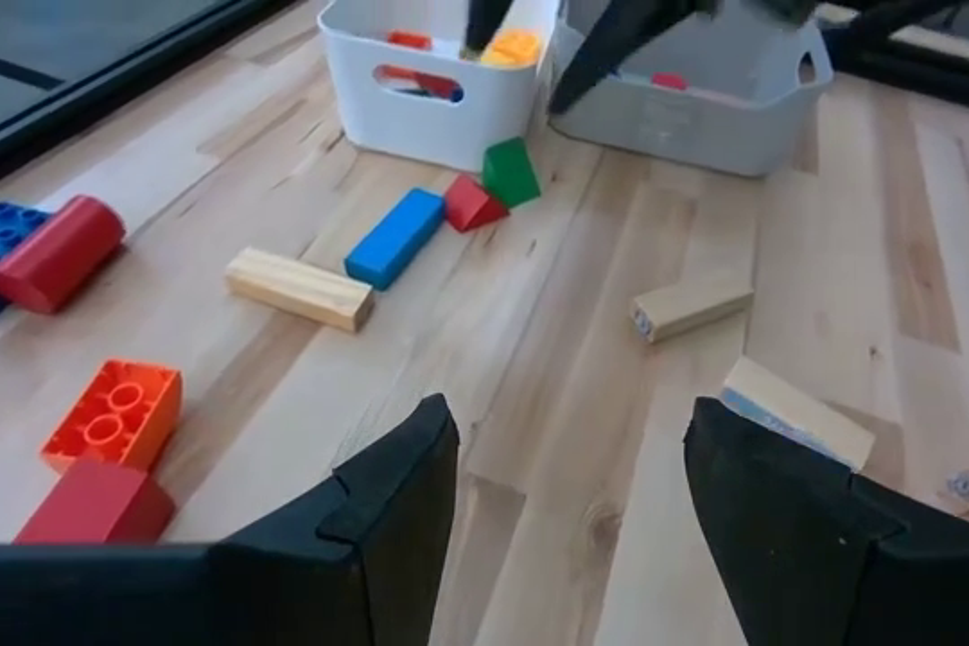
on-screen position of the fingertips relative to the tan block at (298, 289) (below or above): below
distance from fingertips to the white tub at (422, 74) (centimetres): 32.8
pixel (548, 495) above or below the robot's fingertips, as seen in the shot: below
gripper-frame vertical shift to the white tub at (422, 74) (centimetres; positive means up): 8.2
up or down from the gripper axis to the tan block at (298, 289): down
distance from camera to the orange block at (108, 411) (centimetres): 24.7
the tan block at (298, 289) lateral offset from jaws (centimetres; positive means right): -12.4
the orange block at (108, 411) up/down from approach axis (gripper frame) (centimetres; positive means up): -6.3
